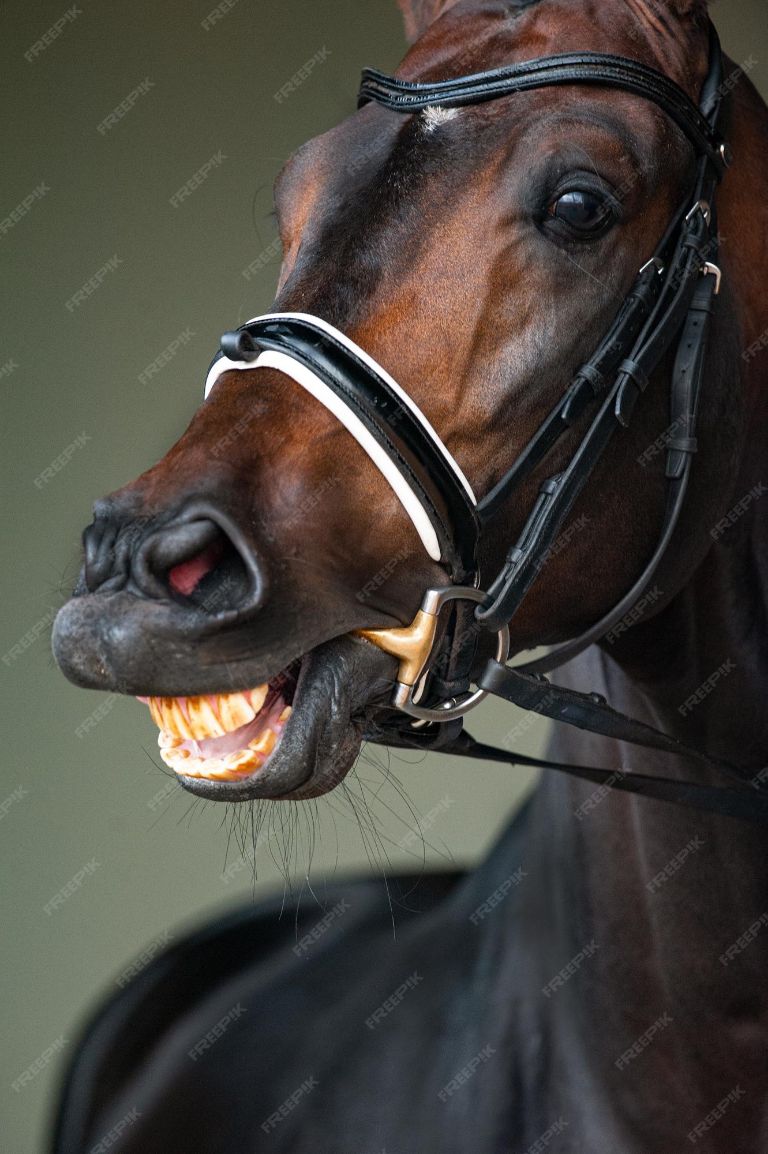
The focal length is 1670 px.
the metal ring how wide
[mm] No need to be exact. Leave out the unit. 77
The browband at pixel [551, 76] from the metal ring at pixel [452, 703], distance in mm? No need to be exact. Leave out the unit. 386
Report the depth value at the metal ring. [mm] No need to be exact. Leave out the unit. 1017
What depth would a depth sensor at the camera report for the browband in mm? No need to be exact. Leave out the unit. 1017
